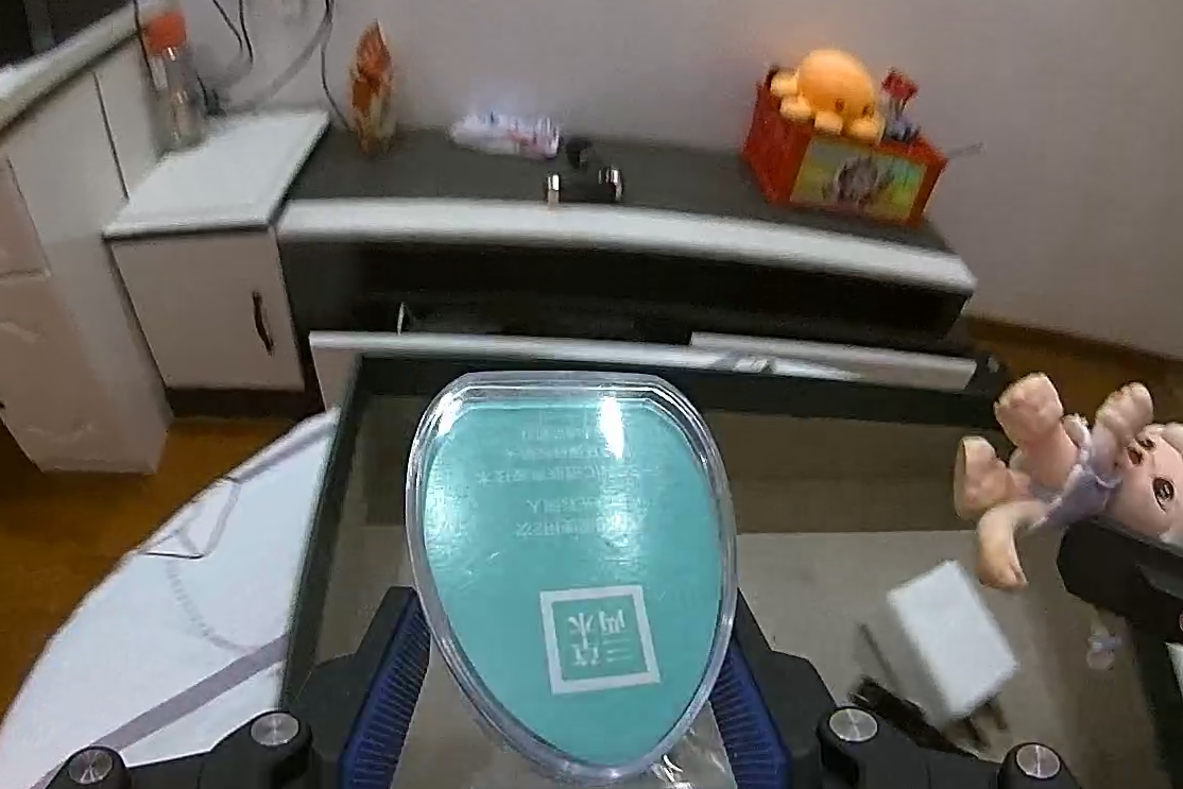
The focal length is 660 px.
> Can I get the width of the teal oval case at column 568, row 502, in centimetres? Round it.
About 5 cm, judging by the image.
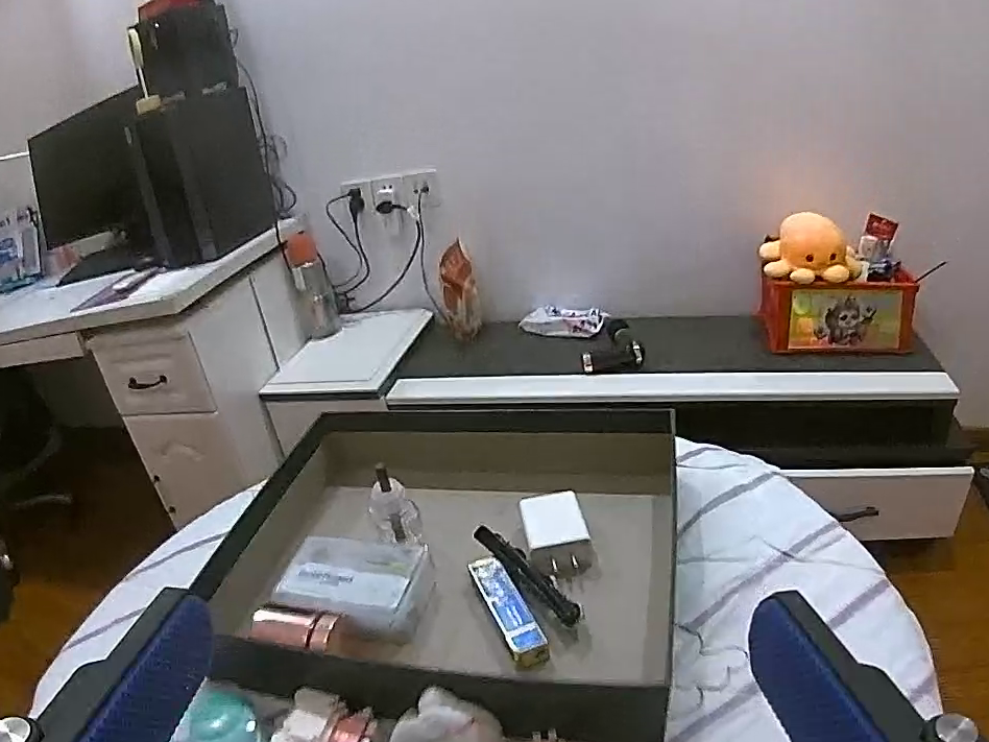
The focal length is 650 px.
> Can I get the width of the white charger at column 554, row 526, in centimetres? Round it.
About 4 cm, judging by the image.
